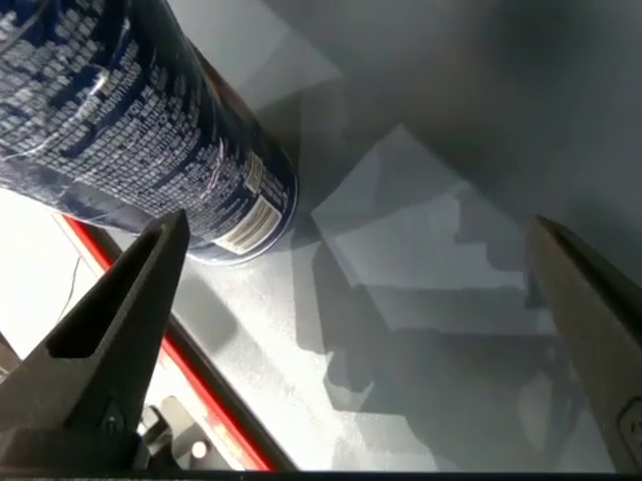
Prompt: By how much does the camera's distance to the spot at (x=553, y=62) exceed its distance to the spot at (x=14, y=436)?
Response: 109 millimeters.

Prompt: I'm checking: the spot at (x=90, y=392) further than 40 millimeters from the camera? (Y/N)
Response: Y.

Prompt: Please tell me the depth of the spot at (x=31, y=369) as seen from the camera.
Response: 75 millimeters.

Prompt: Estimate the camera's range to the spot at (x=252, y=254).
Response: 191 millimeters.

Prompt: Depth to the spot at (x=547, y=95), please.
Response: 169 millimeters.

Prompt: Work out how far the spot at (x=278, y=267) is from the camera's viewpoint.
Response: 196 millimeters.

